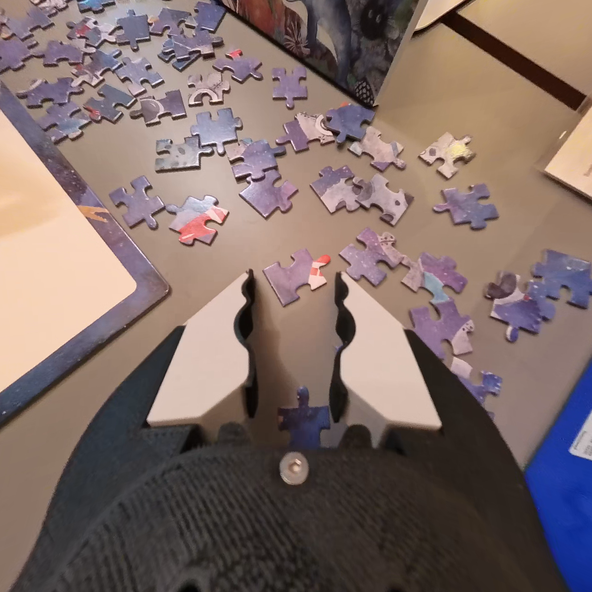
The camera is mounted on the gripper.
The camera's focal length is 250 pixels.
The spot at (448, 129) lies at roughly 18.5cm from the camera.
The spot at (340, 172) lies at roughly 17.5cm from the camera.
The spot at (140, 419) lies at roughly 6.2cm from the camera.
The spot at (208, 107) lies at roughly 19.3cm from the camera.
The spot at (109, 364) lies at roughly 14.2cm from the camera.
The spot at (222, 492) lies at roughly 4.6cm from the camera.
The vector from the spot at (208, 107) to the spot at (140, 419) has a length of 22.2cm.
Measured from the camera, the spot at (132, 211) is 16.8cm away.
